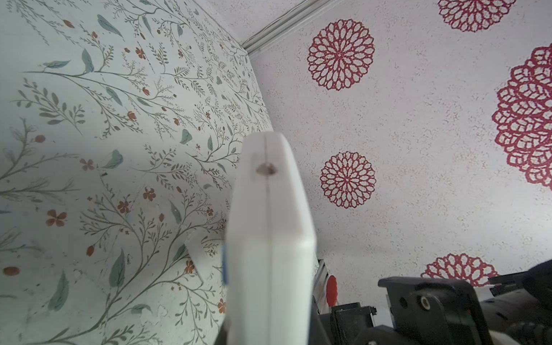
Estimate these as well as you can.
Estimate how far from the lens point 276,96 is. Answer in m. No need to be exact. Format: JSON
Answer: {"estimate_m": 0.86}
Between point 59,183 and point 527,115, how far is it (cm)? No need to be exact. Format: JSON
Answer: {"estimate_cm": 90}
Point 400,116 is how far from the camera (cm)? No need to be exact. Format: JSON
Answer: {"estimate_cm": 72}
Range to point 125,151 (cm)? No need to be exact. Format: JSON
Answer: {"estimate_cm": 27}
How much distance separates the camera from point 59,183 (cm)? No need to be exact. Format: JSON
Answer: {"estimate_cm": 20}
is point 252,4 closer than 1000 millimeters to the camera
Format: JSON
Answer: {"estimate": true}
